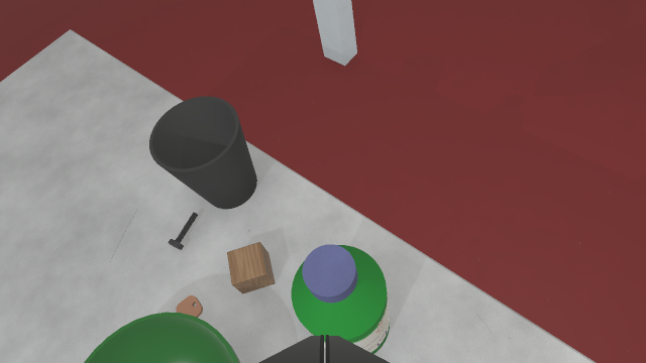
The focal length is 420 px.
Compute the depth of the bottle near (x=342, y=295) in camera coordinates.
approximately 22.7 centimeters
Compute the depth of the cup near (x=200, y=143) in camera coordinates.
approximately 41.0 centimeters
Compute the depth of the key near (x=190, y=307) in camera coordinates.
approximately 36.9 centimeters
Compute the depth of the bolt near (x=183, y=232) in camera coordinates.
approximately 40.2 centimeters
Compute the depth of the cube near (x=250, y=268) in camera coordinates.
approximately 34.9 centimeters
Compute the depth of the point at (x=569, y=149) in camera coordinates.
approximately 139.8 centimeters
